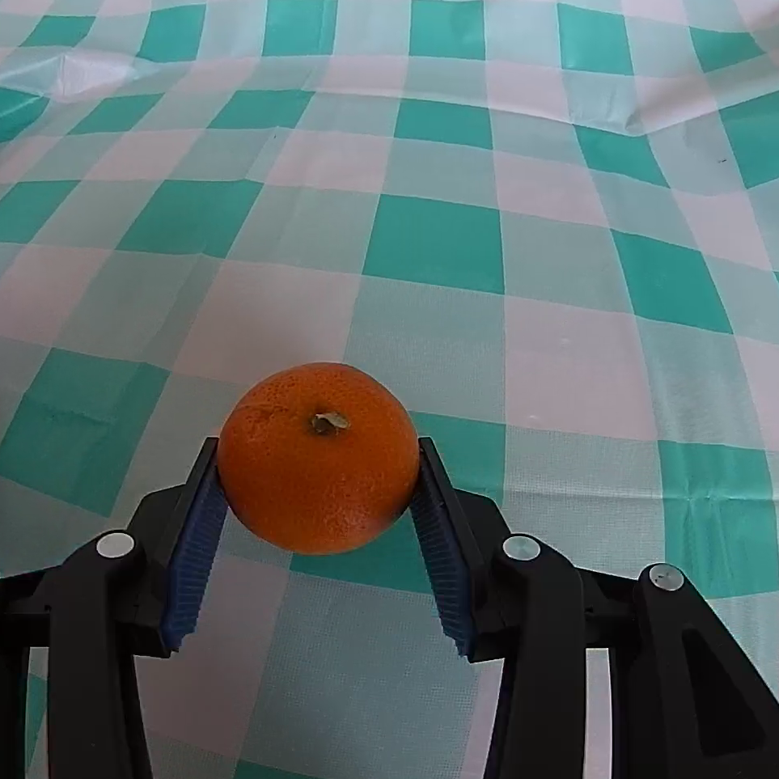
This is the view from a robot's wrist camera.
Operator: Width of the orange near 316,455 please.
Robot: 0.043 metres
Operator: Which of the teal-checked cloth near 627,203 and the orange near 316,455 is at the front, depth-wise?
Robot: the orange
